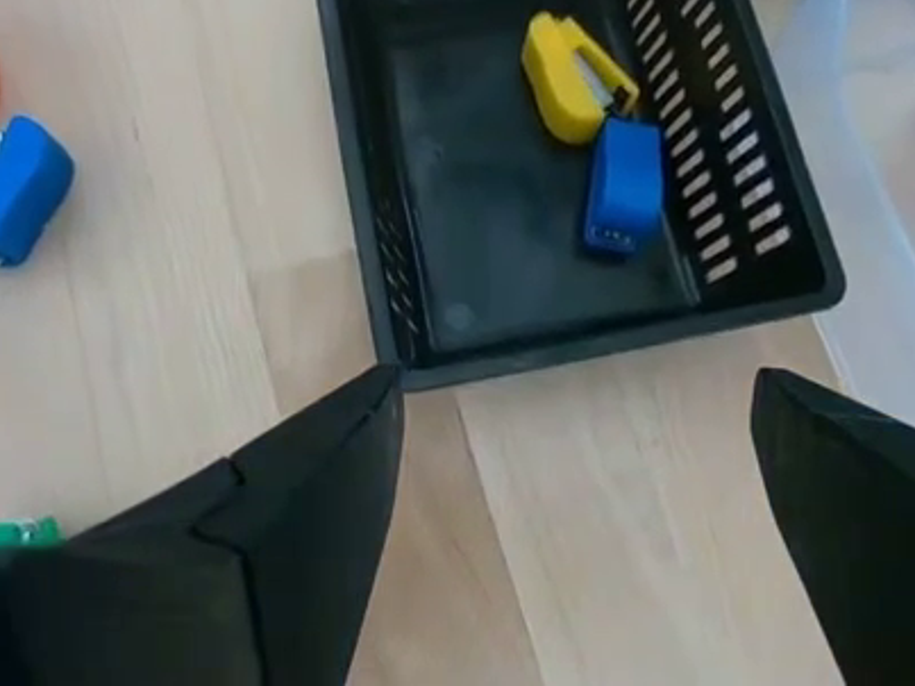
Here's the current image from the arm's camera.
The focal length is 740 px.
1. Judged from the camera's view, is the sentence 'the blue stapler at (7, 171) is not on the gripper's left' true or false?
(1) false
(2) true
1
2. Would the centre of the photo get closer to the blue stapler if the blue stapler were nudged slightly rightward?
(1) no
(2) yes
2
